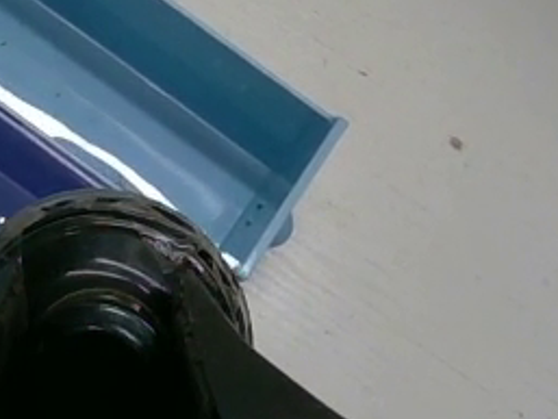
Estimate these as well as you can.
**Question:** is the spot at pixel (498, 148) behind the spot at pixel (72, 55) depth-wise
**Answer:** yes

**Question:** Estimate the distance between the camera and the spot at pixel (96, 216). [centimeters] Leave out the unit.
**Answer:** 15.7

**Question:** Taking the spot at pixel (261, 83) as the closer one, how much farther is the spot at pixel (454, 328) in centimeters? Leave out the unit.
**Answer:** 7.5

